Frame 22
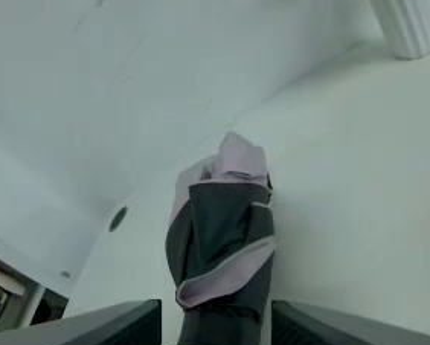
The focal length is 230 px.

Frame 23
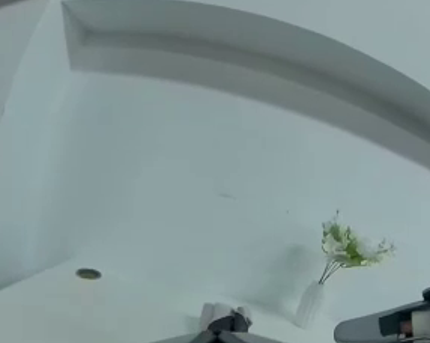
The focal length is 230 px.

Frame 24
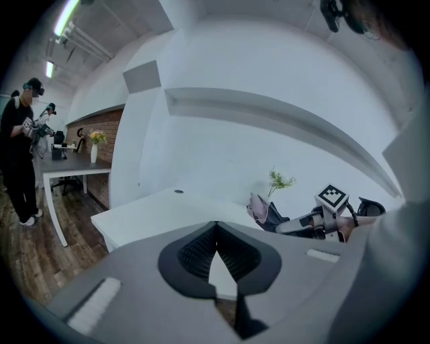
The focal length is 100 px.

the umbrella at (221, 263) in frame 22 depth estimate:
110 mm
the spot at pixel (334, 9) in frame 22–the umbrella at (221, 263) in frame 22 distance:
338 mm
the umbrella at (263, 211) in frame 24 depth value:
248 mm
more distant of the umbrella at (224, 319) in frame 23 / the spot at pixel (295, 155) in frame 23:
The spot at pixel (295, 155) in frame 23
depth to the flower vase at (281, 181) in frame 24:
461 mm
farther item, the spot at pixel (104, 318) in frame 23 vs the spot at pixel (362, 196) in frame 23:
The spot at pixel (362, 196) in frame 23
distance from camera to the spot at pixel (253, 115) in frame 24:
660 mm
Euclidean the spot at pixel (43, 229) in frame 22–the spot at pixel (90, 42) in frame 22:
539 mm
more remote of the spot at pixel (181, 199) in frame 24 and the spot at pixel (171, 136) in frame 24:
The spot at pixel (171, 136) in frame 24
